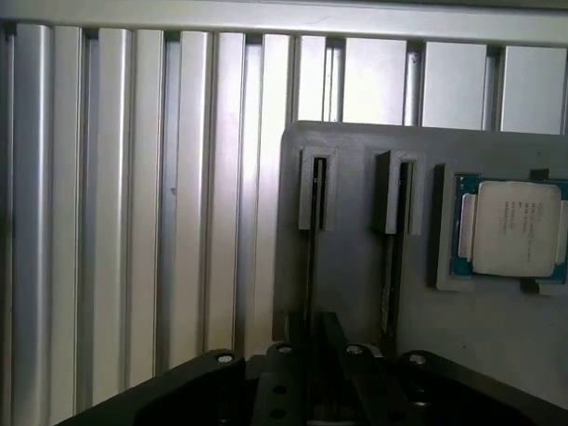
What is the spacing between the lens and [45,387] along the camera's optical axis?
0.608 feet

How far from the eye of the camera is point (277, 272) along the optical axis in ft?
0.584

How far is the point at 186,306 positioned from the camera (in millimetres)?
185

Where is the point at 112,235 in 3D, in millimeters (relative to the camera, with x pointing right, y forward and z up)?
(-87, 183, -11)

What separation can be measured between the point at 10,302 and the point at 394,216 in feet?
0.636

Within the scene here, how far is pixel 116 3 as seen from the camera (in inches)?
7.02

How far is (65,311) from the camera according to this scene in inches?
7.25

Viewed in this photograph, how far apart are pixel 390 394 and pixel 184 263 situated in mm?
128

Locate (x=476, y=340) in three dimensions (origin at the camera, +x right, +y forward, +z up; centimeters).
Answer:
(9.4, 17.7, -6.2)

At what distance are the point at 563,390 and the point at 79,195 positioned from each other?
0.259 meters

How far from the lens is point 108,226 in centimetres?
18.3

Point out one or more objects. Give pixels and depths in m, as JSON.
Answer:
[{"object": "ram", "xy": [311, 256], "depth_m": 0.171}, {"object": "processor chip", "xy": [513, 228], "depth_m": 0.161}, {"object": "grey holder", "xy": [353, 274], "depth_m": 0.175}]

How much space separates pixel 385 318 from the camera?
16.5 cm

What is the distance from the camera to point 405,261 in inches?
6.88

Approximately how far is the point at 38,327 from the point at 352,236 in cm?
16.5
